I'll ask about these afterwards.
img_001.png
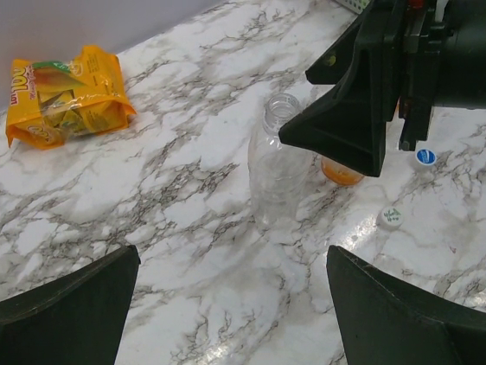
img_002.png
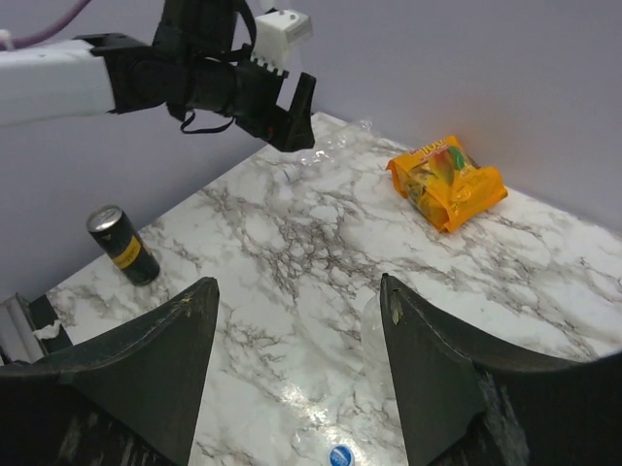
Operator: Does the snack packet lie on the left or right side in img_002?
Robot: right
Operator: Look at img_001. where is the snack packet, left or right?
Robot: left
